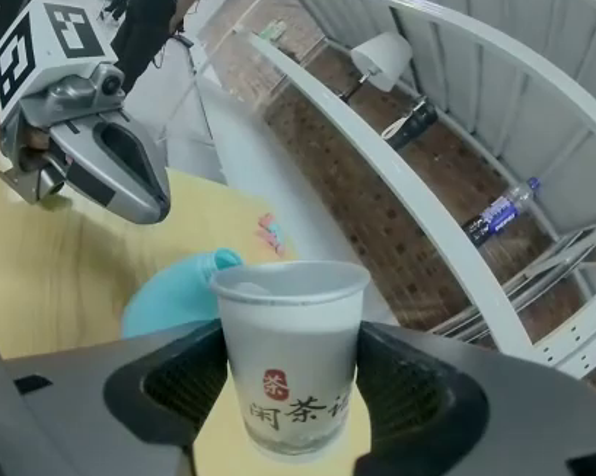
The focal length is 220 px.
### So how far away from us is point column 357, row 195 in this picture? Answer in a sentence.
Relative to the camera, point column 357, row 195 sits at a depth of 1.155 m.

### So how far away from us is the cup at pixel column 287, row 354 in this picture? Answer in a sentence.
Relative to the camera, the cup at pixel column 287, row 354 sits at a depth of 0.074 m.

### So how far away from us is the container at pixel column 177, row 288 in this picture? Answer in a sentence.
Relative to the camera, the container at pixel column 177, row 288 sits at a depth of 0.129 m.

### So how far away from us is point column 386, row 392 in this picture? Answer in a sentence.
Relative to the camera, point column 386, row 392 sits at a depth of 0.075 m.

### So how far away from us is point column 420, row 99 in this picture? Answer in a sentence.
Relative to the camera, point column 420, row 99 sits at a depth of 0.485 m.

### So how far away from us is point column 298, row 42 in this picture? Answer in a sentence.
Relative to the camera, point column 298, row 42 sits at a depth of 1.558 m.

